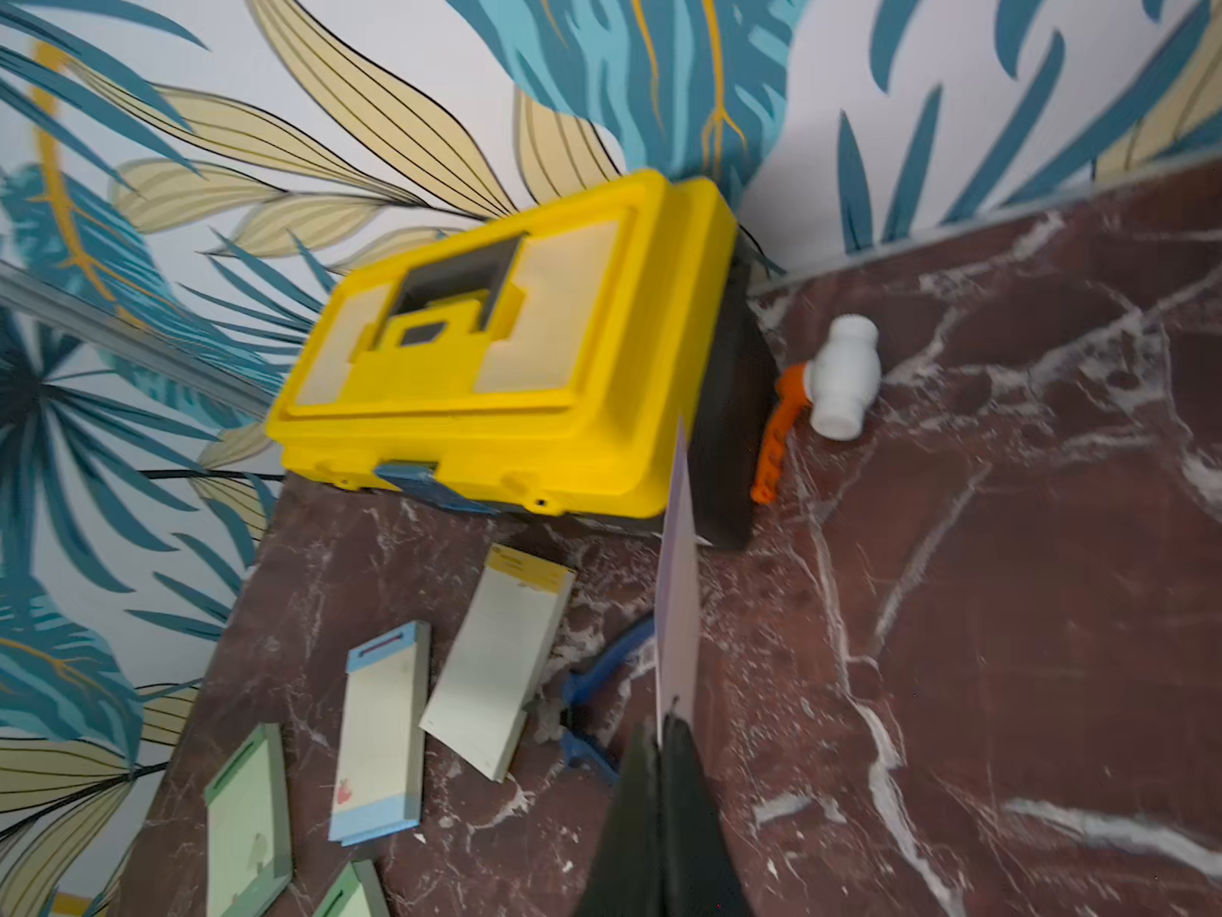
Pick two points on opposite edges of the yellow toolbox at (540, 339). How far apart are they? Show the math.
True span ≈ 35.6 cm
Edges: (317, 322), (769, 357)
Apparent span = √((769 - 317)² + (357 - 322)²) = 453 px
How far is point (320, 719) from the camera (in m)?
0.508
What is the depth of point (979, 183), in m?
0.362
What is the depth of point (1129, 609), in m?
0.243
